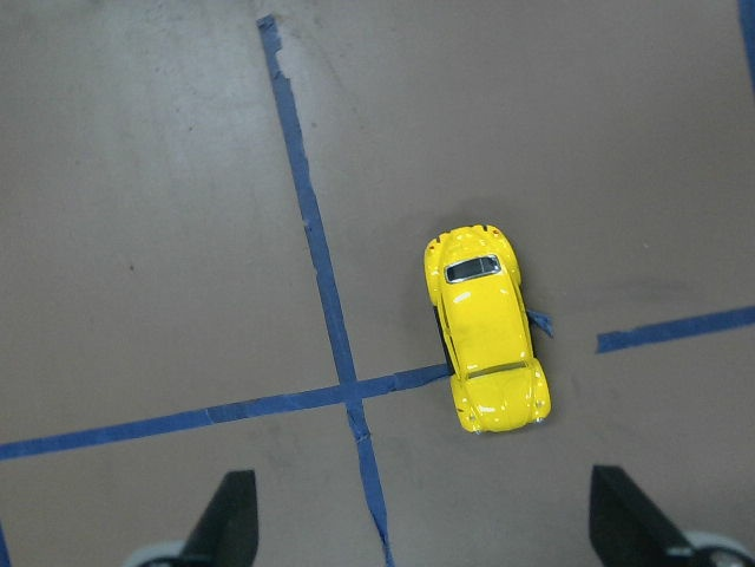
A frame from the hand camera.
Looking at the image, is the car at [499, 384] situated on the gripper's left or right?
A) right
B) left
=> A
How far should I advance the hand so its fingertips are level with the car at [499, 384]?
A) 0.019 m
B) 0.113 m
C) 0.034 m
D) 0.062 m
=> B
